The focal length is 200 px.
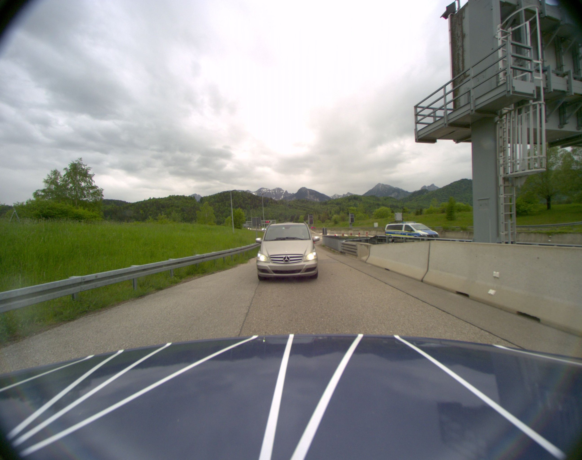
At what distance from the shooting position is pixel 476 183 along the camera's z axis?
6656mm

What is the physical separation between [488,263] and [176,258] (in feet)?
36.5

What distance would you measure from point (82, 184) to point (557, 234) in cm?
5374

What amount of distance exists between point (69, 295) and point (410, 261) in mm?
8311

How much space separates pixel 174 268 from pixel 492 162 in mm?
10386

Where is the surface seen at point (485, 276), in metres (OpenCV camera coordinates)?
(3.84, 0.88, 4.06)

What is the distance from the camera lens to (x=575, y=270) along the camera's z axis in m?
2.85

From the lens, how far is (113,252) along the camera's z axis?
27.3ft

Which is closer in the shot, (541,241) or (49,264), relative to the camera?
(49,264)

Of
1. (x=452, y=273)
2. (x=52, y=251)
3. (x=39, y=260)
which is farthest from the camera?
(x=52, y=251)

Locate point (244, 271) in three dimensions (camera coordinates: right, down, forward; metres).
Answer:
(-2.02, 1.68, 8.70)

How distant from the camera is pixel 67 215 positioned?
16.3m

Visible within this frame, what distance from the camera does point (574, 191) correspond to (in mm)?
28941

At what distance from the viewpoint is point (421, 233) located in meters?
17.2

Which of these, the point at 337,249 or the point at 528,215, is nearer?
the point at 337,249

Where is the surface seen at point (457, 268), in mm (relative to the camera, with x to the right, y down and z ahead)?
(3790, 835, 4696)

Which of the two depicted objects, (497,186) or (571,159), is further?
(571,159)

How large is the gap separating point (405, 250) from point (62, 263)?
35.7 feet

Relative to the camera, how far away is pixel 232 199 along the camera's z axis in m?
27.0

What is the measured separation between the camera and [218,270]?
8724mm

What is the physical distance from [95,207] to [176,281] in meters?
37.7

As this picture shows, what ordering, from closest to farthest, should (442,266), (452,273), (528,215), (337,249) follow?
1. (452,273)
2. (442,266)
3. (337,249)
4. (528,215)

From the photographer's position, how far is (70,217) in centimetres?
1651
